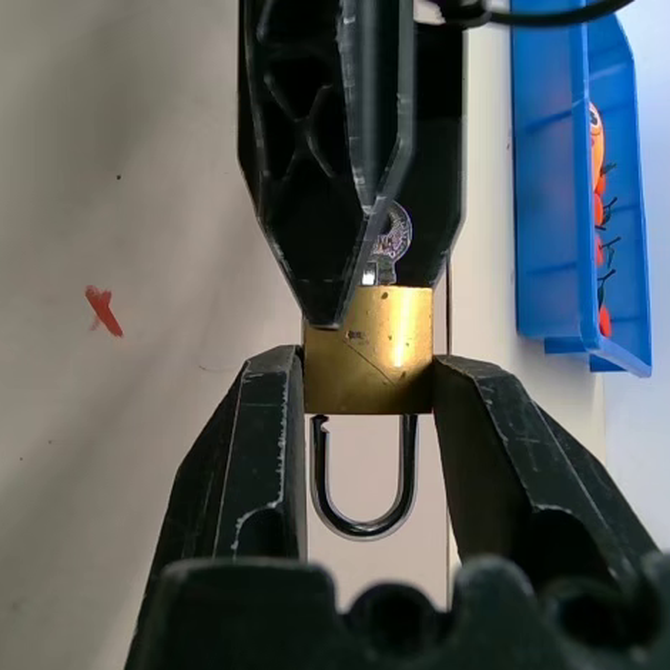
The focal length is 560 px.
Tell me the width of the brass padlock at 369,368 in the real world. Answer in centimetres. 2.4
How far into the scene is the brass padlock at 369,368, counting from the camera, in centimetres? 10.3
